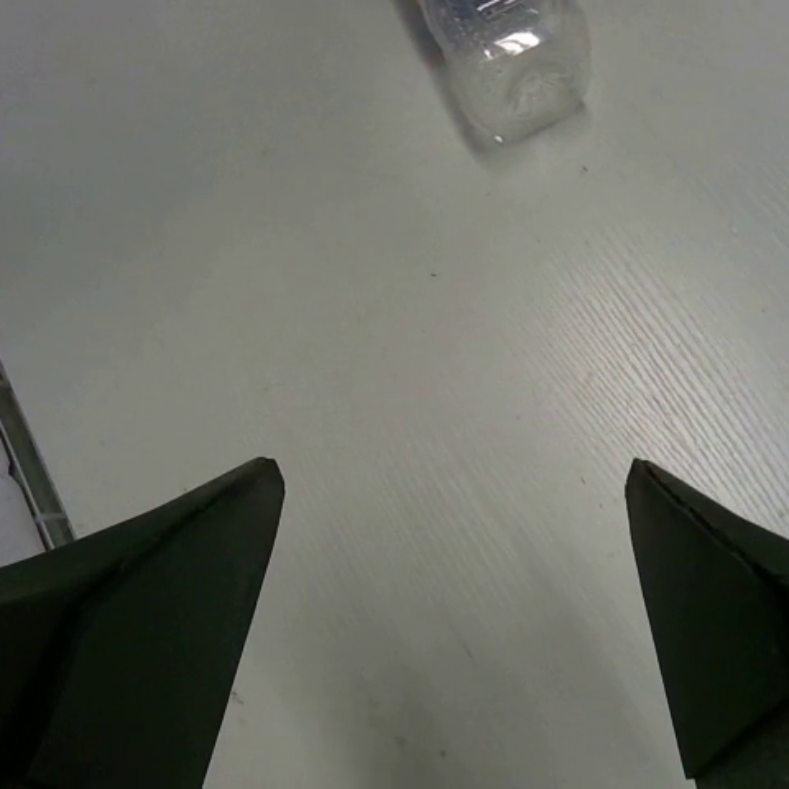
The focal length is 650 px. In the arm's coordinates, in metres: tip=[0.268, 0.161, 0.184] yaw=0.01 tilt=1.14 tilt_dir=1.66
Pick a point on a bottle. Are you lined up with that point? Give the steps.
Bottle: at (515, 53)
Spot straight below the gripper: (523, 523)
Error right in the image: about 0.004 m
Error up in the image: about 0.219 m
Image right, in the arm's axes = (cos(yaw), sin(yaw)) = (cos(0.01), sin(0.01)) = (1.000, 0.010)
Image up, in the arm's axes = (-sin(yaw), cos(yaw)) = (-0.010, 1.000)
Move = error right * image right + error up * image up = 0.004 * (1.000, 0.010) + 0.219 * (-0.010, 1.000) = (0.002, 0.219) m
Target = tip + move = (0.268, 0.161) + (0.002, 0.219) = (0.270, 0.380) m
Distance to move = sqrt(0.002^2 + 0.219^2) = 0.219 m
Lined up (within 0.02 m)? 0.219 >= 0.02, so no
